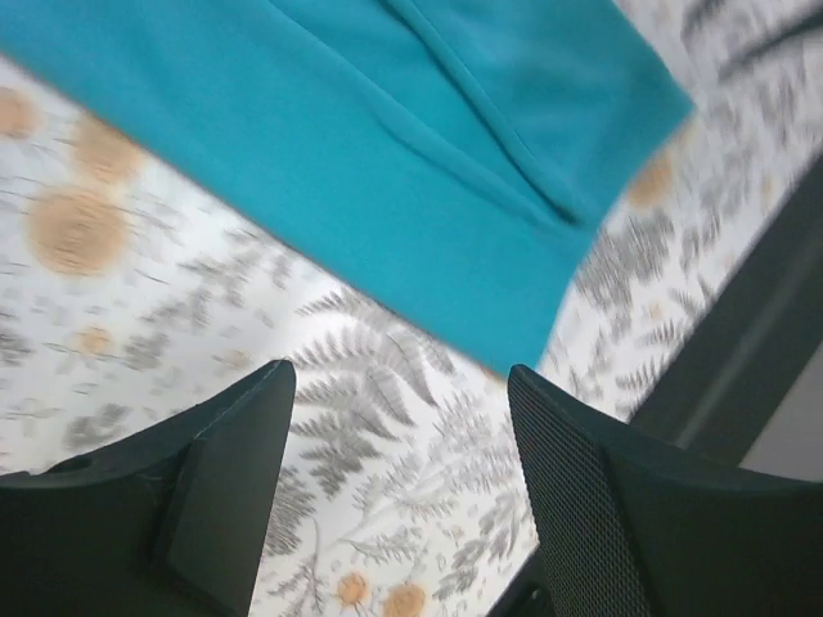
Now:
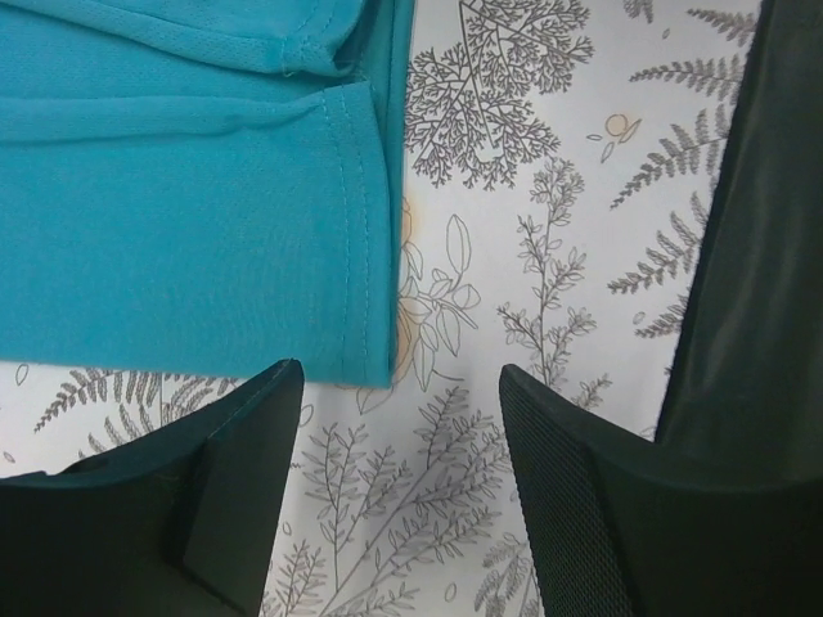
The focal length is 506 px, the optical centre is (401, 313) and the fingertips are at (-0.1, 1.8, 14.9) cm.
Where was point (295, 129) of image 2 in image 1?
[547, 235]
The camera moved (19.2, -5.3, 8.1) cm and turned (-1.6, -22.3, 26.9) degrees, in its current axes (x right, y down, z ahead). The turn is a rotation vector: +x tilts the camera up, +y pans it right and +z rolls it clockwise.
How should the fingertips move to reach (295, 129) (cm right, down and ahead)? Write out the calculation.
Match in image 1: (547, 235)
Lens distortion: small
With the camera's turn undone = (547, 235) rotated by (1.6, 22.3, -26.9) degrees = (723, 82)
Shift in x = 723 - 295 = 428 px
Pixels from centre = 723 - 401 = 322 px
Depth = (focal length * move right - pixels from centre * move ahead) / shift = (506 * 19.2 - 322 * 8.1) / 428 = (9715.2 - 2608.2) / 428 = 7107 / 428 = 16.6 cm
Right of the camera = (x - centre x) * depth / focal length = (295 - 401) * 16.6 / 506 = -3.5 cm
Down from the camera = (y - centre y) * depth / focal length = (129 - 313) * 16.6 / 506 = -6.0 cm
From the fingertips = (right, down, depth) - fingertips = (-3.5, -6.0, 16.6) - (-0.1, 1.8, 14.9) = (-3.4, -7.8, 1.7) cm
Would closing now pinch that exact spot? no
